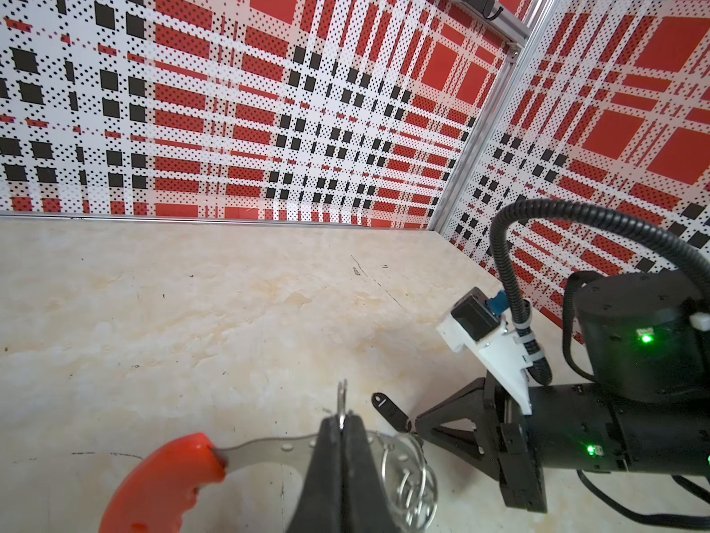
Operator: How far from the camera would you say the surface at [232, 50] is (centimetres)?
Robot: Around 43.9 cm.
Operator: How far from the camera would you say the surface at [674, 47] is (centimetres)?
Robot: Around 52.6 cm.
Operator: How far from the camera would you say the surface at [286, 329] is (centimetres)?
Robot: Around 36.8 cm.
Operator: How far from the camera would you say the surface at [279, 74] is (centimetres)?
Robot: Around 49.1 cm.
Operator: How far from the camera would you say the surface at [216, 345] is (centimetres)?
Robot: Around 31.7 cm.
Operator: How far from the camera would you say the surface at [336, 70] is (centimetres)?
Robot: Around 53.5 cm.
